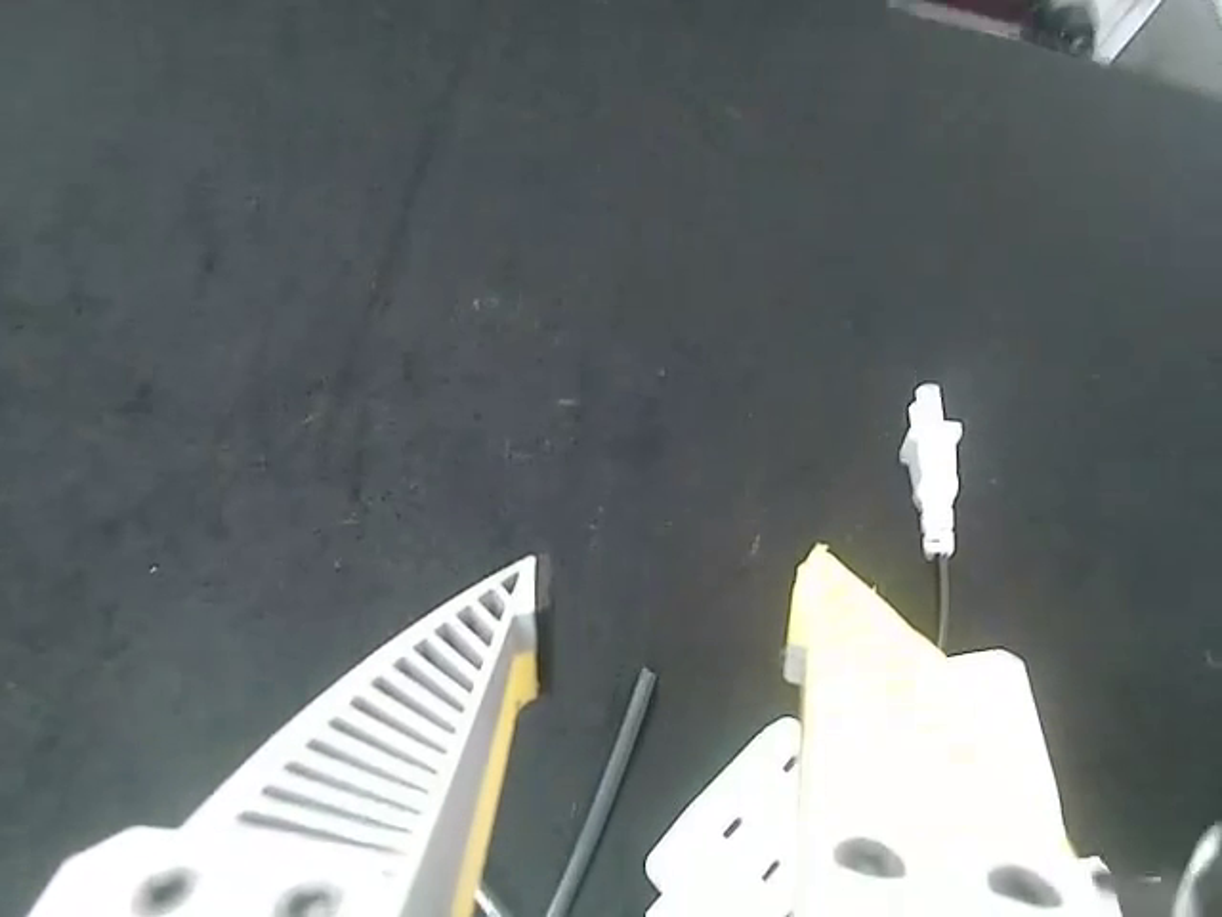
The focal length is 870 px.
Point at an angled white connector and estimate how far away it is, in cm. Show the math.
Position in the image: (930, 444)
Edges: (910, 470), (958, 473)
Apparent size = √((958 − 910)² + (473 − 470)²) = 48 px
True size ≈ 1.5 cm
Depth = focal length × true size ÷ apparent size = 870 × 1.5 ÷ 48 = 27.2 cm
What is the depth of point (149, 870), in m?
0.072
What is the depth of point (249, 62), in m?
0.319
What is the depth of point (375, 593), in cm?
23.2
